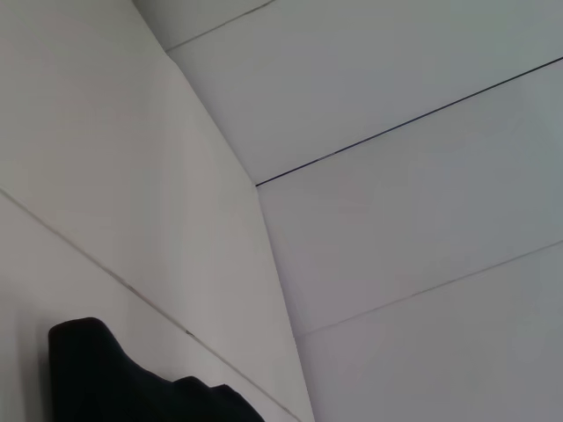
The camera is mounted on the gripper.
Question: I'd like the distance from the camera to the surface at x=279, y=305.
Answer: about 39.9 inches

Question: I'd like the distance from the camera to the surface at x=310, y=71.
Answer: about 41.8 inches

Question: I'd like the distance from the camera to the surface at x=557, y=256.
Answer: about 37.0 inches

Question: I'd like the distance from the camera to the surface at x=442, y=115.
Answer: about 46.6 inches

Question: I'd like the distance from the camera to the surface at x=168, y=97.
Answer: about 32.7 inches

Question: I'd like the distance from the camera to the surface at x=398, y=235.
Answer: about 42.0 inches

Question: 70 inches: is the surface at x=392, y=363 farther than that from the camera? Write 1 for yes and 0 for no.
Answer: 0

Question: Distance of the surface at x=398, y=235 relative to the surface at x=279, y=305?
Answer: about 10.9 inches

